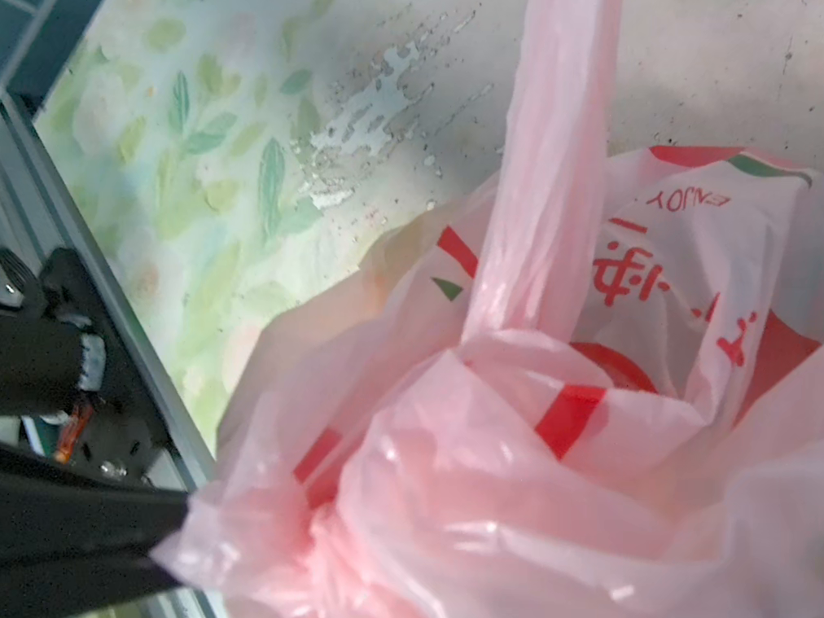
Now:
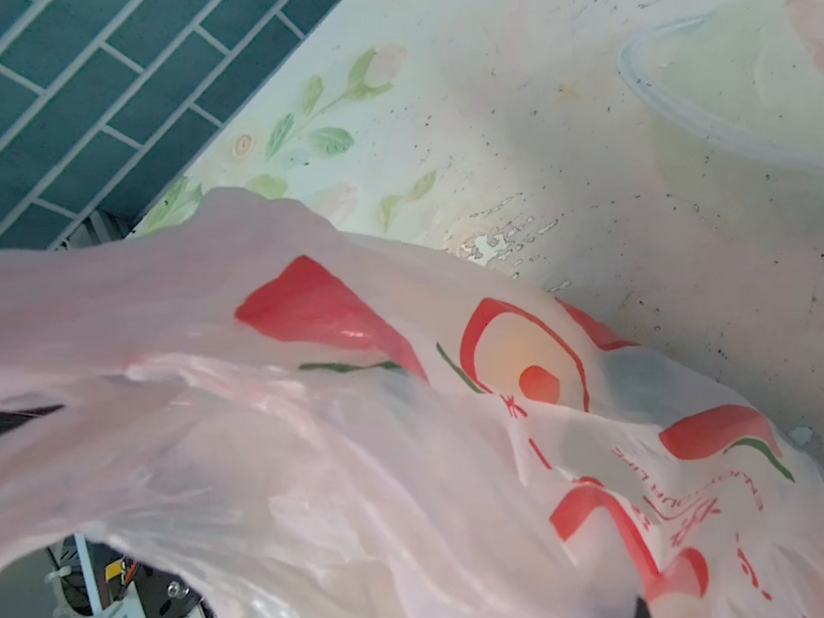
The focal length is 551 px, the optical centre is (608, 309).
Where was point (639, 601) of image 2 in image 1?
moved
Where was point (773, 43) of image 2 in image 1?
out of view
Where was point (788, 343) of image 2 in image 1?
[755, 116]
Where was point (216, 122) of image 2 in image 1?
out of view
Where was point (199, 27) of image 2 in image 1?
out of view
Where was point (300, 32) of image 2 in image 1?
out of view
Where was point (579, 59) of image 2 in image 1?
out of view
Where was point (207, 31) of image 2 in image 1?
out of view
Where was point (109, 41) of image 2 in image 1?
out of view
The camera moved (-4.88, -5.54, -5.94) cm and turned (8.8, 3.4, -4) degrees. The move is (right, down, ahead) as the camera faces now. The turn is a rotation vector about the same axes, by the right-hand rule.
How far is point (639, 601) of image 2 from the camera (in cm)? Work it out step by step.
Match in image 1: it moved, so can't triangulate
Depth: about 9.2 cm
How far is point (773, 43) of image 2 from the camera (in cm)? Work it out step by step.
Match in image 1: out of view, so can't triangulate
Depth: about 37.6 cm
